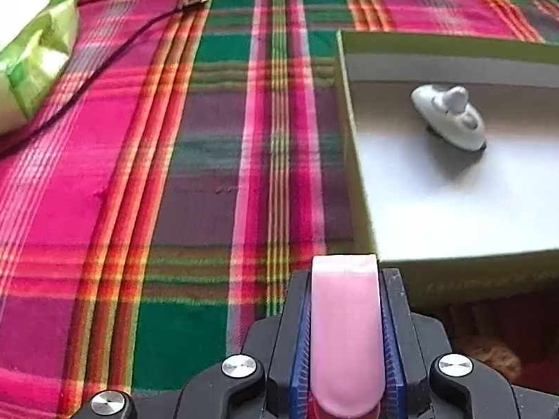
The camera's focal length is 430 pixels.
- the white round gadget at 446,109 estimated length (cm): 4
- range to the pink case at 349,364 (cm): 10
